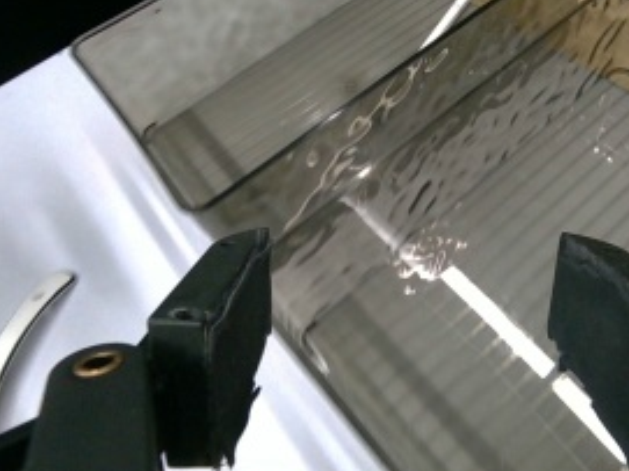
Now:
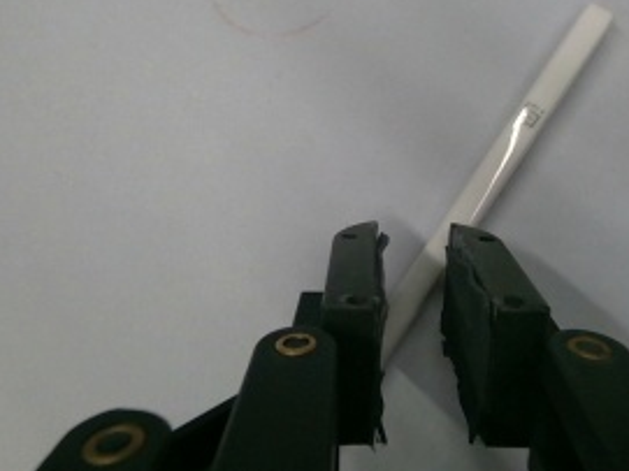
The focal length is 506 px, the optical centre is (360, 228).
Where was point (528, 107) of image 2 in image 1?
out of view
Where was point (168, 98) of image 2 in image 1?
out of view
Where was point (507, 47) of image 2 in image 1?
out of view
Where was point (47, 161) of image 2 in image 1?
out of view
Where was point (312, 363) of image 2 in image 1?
on the gripper
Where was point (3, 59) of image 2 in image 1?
out of view
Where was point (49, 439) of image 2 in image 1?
out of view
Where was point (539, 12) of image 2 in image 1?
out of view
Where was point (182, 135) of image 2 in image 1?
out of view
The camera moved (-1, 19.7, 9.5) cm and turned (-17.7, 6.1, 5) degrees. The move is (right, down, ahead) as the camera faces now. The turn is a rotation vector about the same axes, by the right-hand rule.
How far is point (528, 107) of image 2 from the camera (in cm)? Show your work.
Match in image 1: out of view, so can't triangulate
Estimated depth: about 11.8 cm
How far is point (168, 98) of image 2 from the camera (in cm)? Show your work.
Match in image 1: out of view, so can't triangulate
Estimated depth: about 12.9 cm
